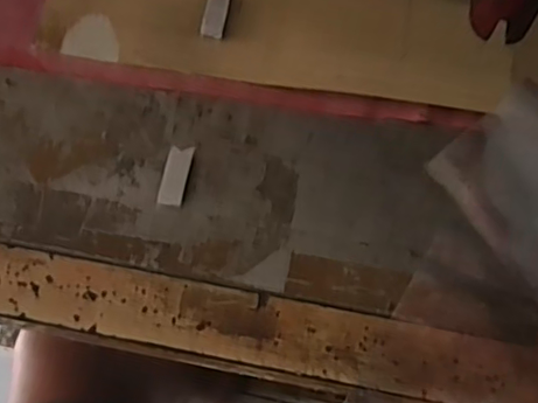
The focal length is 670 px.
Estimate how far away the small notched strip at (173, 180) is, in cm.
33.8
